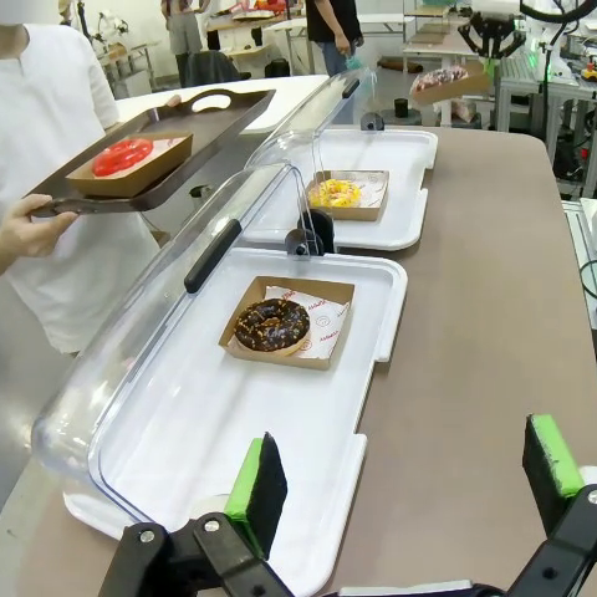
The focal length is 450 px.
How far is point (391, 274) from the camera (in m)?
0.608
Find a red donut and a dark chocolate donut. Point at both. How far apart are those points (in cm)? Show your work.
Red donut: at (122, 157), depth ≈ 48.5 cm
Dark chocolate donut: at (273, 322), depth ≈ 54.3 cm
Offset across the image ≈ 27.8 cm
Depth offset = 54.3 - 48.5 = 5.8 cm
Distance = sqrt(offset across the image^2 + depth offset^2) = sqrt(27.8^2 + 5.8^2) = 28.4 cm
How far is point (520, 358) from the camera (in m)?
0.519
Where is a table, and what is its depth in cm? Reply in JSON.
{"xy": [500, 274], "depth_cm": 63.3}
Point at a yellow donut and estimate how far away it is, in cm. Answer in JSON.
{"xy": [335, 193], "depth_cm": 76.4}
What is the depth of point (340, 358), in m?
0.527
